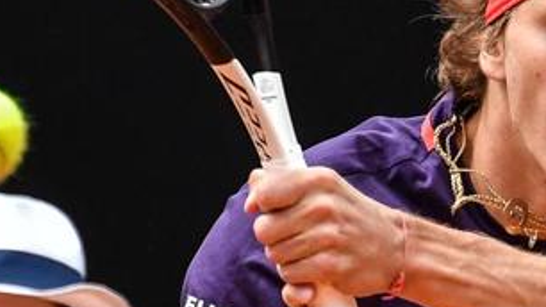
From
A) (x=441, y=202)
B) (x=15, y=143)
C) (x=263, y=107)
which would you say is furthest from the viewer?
(x=15, y=143)

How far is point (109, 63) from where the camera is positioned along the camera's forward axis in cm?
838

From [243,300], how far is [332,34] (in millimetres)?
1960

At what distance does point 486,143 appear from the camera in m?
6.77

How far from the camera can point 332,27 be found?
8.38 meters

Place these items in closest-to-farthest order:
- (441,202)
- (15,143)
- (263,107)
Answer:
(263,107) → (441,202) → (15,143)

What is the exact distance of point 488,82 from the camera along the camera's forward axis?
6.90m

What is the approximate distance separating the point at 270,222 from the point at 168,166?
117 inches

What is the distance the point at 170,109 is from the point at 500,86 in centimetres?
171

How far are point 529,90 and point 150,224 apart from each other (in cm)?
198

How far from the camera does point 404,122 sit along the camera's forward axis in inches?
273

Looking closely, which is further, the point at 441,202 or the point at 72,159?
the point at 72,159

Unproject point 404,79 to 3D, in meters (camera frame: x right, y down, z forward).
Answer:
(0.23, -0.13, 8.40)

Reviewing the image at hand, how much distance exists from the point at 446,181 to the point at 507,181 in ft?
0.28

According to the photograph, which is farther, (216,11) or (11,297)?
(11,297)

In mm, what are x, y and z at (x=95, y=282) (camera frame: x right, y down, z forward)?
(-309, 225, 8282)

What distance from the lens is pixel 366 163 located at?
6660 mm

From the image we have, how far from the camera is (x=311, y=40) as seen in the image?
837 centimetres

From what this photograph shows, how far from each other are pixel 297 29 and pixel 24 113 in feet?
1.65

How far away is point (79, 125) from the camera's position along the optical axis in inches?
329

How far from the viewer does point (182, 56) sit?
836cm

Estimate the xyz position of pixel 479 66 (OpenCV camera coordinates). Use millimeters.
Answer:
(304, -128, 7015)
